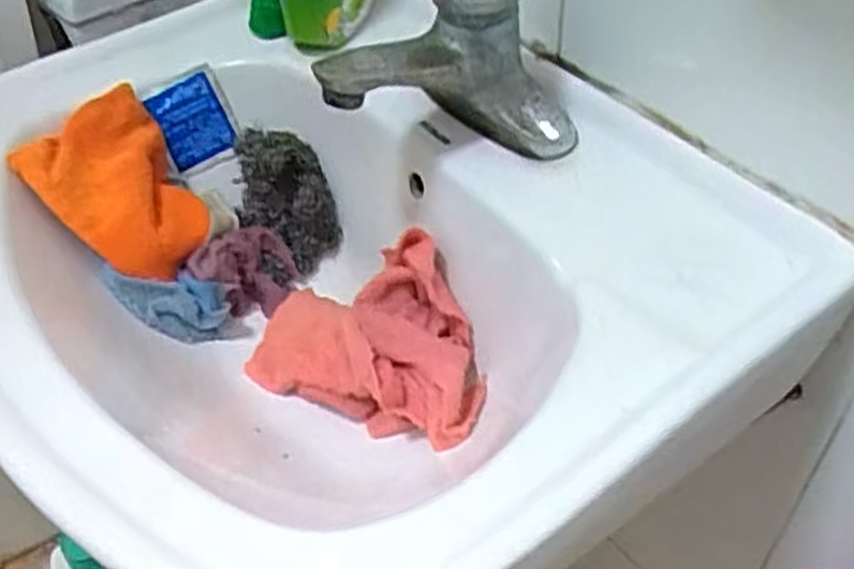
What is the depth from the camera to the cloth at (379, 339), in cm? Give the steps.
Edges: (244, 371), (479, 371)
True size across the line of sight ≈ 15.1 cm
Size in the image = 479 − 244 = 235 px
Focal length ≈ 860 px
Depth = focal length × true size ÷ size in the image = 860 × 15.1 ÷ 235 = 55.3 cm
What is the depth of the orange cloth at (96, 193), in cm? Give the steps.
Edges: (64, 119), (174, 277)
True size across the line of sight ≈ 13.0 cm
Size in the image = √((174 − 64)² + (277 − 119)²) = 193 px
Depth = focal length × true size ÷ size in the image = 860 × 13.0 ÷ 193 = 57.9 cm
